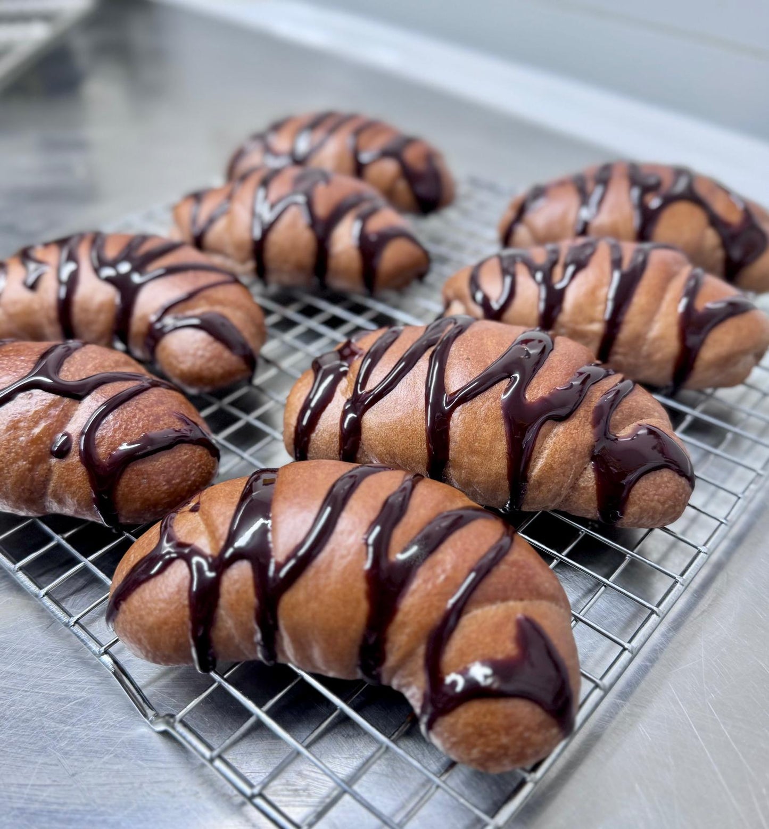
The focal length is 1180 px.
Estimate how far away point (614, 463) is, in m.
0.342
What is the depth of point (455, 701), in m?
0.288
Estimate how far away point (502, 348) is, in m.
0.356
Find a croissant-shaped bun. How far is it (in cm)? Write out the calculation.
Location: (362, 600)
Endpoints: (140, 537), (575, 660)
Apparent size = sqrt((575 - 140)**2 + (660 - 537)**2) = 452 px
True size ~ 11.5 cm
Depth = focal length * true size / apparent size = 1180 * 11.5 / 452 = 30.0 cm
